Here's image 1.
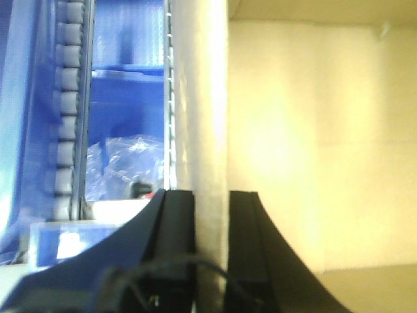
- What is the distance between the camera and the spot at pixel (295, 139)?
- About 0.33 m
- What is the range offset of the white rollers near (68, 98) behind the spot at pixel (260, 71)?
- About 0.14 m
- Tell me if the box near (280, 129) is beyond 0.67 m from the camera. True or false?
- False
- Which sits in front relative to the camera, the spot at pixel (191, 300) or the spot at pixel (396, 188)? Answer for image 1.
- The spot at pixel (191, 300)
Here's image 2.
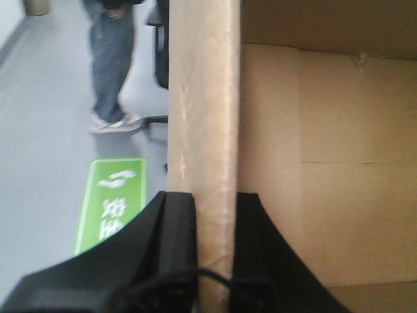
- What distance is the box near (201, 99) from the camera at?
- About 0.12 m
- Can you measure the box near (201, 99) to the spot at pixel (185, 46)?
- About 0.07 m
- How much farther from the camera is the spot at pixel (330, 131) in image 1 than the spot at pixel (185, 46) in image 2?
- 0.16 m
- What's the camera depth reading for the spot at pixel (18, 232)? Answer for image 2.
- About 1.34 m
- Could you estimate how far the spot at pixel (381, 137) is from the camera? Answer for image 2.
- About 0.36 m
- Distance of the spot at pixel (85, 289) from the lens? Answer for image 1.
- About 0.06 m
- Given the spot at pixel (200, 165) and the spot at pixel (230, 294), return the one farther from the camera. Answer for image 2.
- The spot at pixel (200, 165)
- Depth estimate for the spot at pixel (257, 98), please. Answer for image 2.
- About 0.33 m
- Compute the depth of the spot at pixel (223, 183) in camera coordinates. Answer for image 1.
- About 0.09 m
